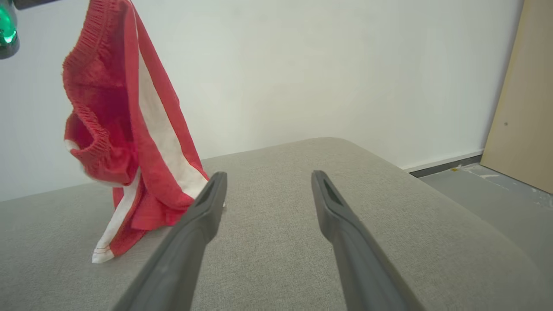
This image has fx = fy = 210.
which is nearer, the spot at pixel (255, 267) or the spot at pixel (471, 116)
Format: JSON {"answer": "spot at pixel (255, 267)"}
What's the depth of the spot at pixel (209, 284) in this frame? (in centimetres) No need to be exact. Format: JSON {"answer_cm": 23}
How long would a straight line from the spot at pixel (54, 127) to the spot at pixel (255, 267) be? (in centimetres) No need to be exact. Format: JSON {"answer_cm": 76}
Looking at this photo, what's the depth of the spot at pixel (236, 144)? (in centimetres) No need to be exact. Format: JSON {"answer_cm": 73}
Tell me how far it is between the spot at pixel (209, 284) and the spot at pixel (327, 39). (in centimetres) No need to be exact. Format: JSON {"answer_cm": 72}
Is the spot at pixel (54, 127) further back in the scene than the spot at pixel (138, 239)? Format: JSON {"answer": true}
